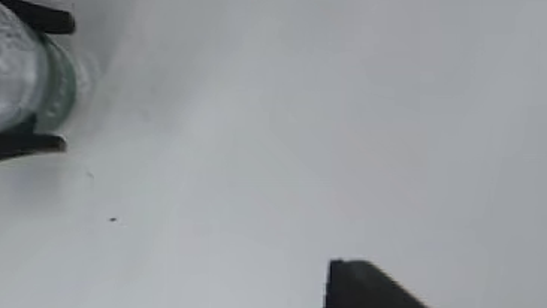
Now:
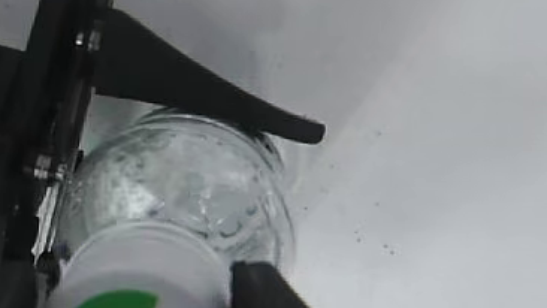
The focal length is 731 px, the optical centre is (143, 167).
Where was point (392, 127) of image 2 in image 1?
[147, 36]
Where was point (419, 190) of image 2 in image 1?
[173, 74]
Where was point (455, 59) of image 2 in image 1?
out of view
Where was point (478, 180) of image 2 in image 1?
[208, 58]
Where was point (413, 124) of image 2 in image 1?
[159, 31]
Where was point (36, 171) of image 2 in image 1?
out of view
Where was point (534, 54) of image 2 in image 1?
out of view
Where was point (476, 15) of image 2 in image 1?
out of view
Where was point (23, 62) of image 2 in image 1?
out of view
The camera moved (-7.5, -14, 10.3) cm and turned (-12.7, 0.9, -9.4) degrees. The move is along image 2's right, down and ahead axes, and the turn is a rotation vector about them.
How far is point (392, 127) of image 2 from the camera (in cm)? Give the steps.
Match in image 1: (147, 36)
Lens distortion: small
With the camera's turn undone = (147, 36) rotated by (12.7, -0.9, 9.4) degrees = (172, -139)
Shift in y = -139 - 127 = -266 px
Pixels from centre = -139 - 167 = -306 px
Depth = (focal length · move down - pixels from centre · move ahead) / shift = (731 · (-14) - (-306) · 10.3) / (-266) = (-10234 - (-3151.8)) / (-266) = -7082.2 / (-266) = 26.6 cm
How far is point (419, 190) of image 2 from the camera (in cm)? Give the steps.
Match in image 1: (173, 74)
Lens distortion: small
With the camera's turn undone = (173, 74) rotated by (12.7, -0.9, 9.4) degrees = (192, -92)
Shift in y = -92 - 190 = -282 px
Pixels from centre = -92 - 167 = -259 px
Depth = (focal length · move down - pixels from centre · move ahead) / shift = (731 · (-14) - (-259) · 10.3) / (-282) = (-10234 - (-2667.7)) / (-282) = -7566.3 / (-282) = 26.8 cm
